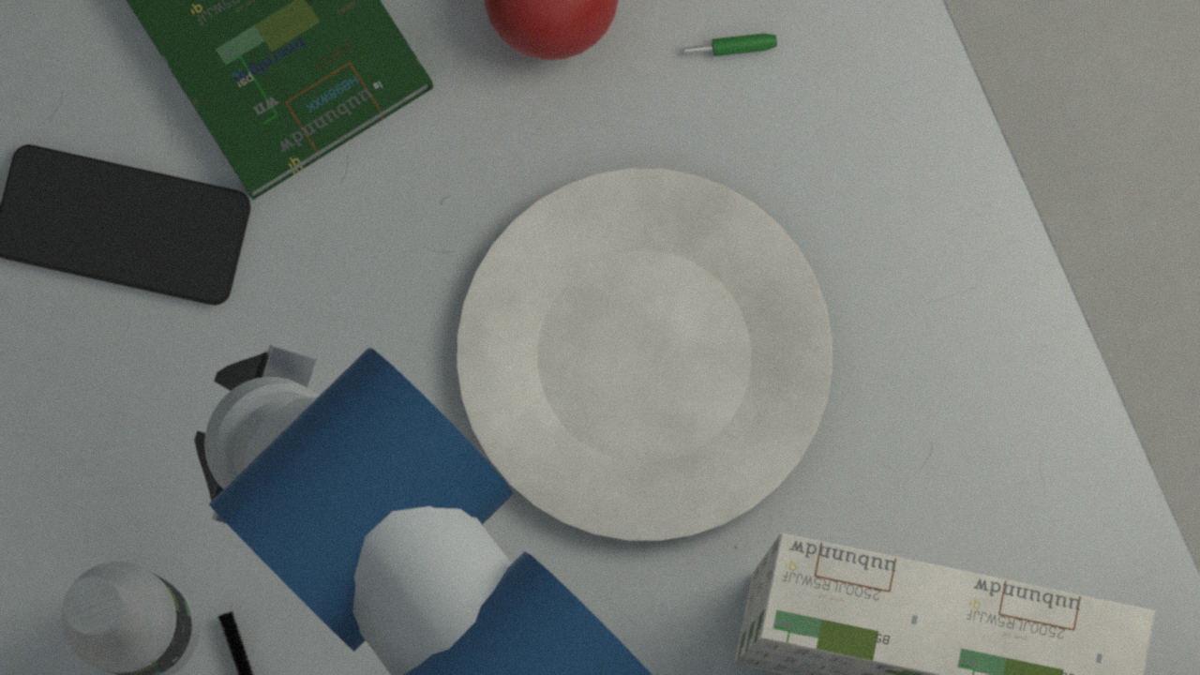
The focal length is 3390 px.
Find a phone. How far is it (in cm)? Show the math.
Position in the image: (122, 224)
Edges: (109, 281), (134, 167)
Size in the image = sqrt((134 - 109)^2 + (281 - 167)^2) = 117 px
True size: about 7.0 cm
Depth = focal length * true size / size in the image = 3390 * 7.0 / 117 = 202.8 cm
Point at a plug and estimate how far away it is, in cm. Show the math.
Position in the image: (737, 45)
Edges: (683, 50), (776, 40)
Size in the image = sqrt((776 - 683)^2 + (50 - 40)^2) = 94 px
True size: about 5.6 cm
Depth = focal length * true size / size in the image = 3390 * 5.6 / 94 = 202.0 cm
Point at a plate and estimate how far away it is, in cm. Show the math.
Position in the image: (644, 354)
Edges: (457, 354), (832, 354)
Size in the image = 832 - 457 = 375 px
True size: about 22.0 cm
Depth = focal length * true size / size in the image = 3390 * 22.0 / 375 = 198.9 cm
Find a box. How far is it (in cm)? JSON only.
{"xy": [924, 620], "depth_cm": 170.3}
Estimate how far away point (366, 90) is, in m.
2.011
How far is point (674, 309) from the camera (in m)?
2.011
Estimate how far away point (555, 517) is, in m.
1.980
